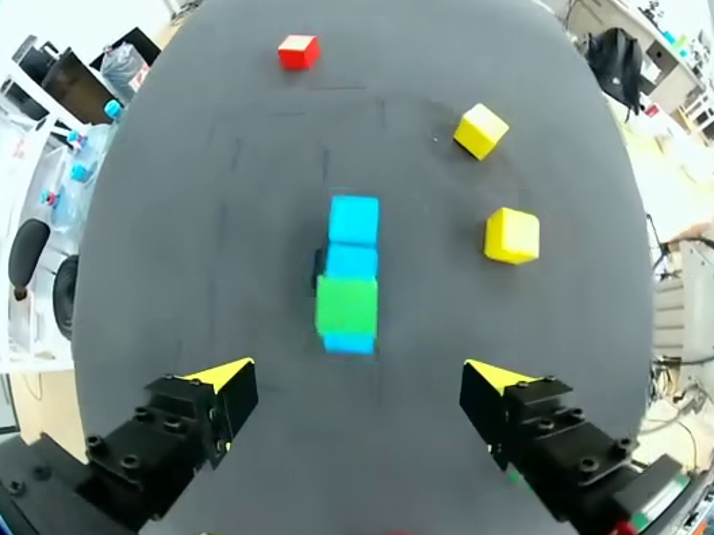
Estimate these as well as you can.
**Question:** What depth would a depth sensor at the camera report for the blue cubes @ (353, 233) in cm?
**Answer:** 18.1 centimeters

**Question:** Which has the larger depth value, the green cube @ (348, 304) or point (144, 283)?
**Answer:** point (144, 283)

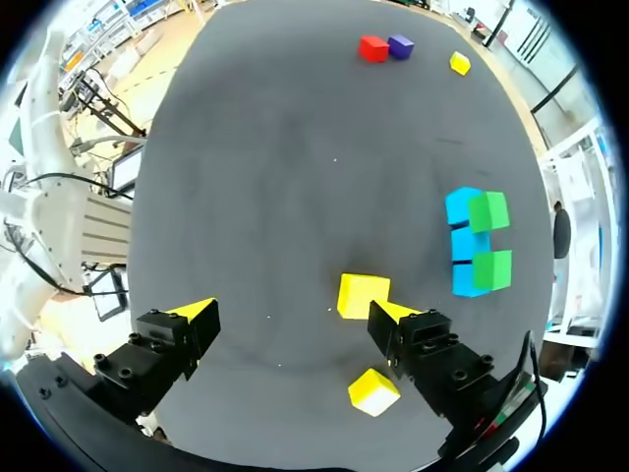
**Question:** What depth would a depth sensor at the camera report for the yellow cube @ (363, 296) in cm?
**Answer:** 13.0 centimeters

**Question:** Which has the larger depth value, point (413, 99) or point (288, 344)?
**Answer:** point (413, 99)

